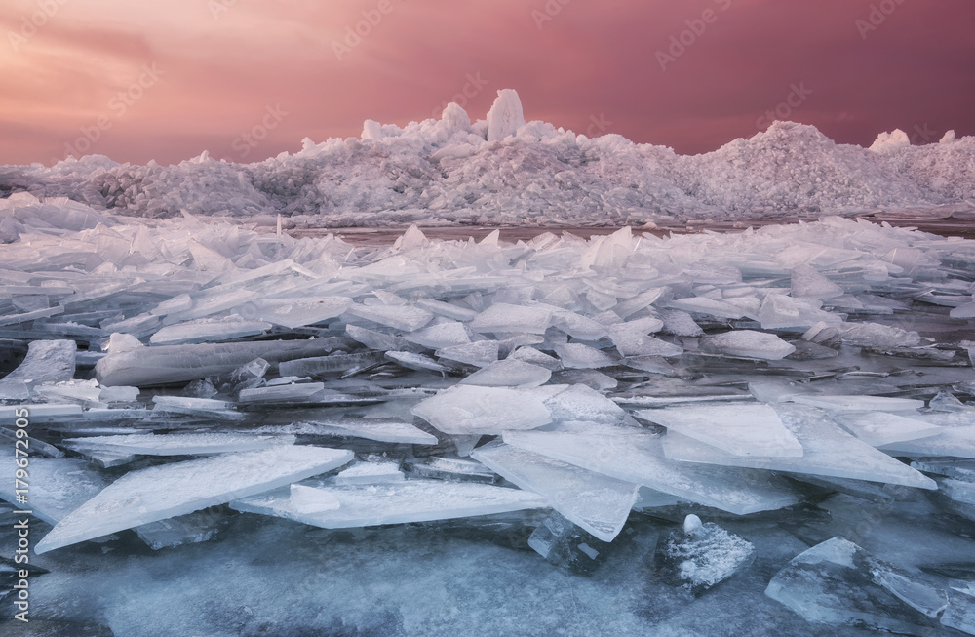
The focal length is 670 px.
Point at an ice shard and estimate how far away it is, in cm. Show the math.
Location: (189, 490)
Edges: (34, 548), (350, 452)
Size in pixels = sqrt((350 - 34)**2 + (548 - 452)**2) = 330 px
True size ~ 86.9 cm
Depth = focal length * true size / size in pixels = 670 * 86.9 / 330 = 176.4 cm
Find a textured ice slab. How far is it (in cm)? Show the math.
Location: (397, 503)
Edges: (233, 506), (543, 497)
Size in pixels = sqrt((543 - 233)**2 + (506 - 497)**2) = 310 px
True size ~ 78.2 cm
Depth = focal length * true size / size in pixels = 670 * 78.2 / 310 = 169.0 cm
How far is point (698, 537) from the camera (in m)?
1.611
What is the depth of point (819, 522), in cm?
170.8
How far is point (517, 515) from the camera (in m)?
1.722
